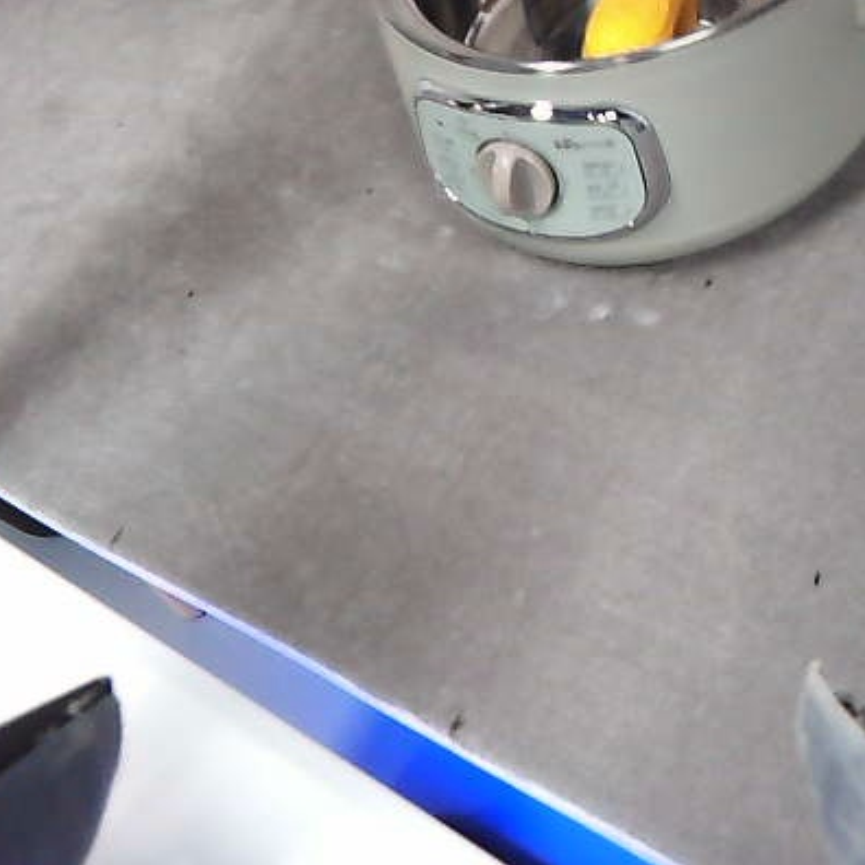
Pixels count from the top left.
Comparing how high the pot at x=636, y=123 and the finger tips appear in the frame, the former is higher.
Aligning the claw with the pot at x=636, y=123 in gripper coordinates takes 2.5 in right and 3.0 in up.
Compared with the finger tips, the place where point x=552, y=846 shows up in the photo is lower.
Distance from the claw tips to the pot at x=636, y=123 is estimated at 12.9 in.
